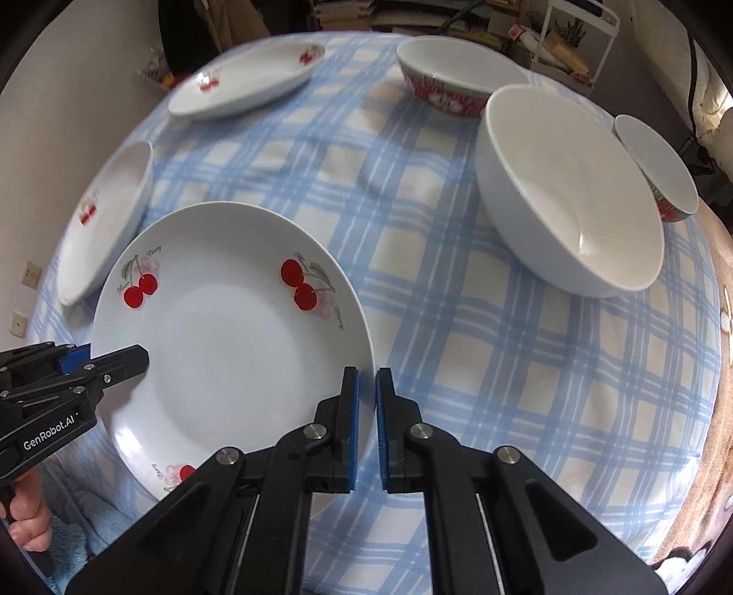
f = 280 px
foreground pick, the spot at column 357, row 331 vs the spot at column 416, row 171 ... The spot at column 357, row 331
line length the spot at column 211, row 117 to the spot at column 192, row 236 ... 15.1cm
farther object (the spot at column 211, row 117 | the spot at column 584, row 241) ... The spot at column 211, row 117
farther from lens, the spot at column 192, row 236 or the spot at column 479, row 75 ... The spot at column 479, row 75
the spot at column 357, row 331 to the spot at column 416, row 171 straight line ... 11.9cm
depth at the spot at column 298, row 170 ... 18.0cm
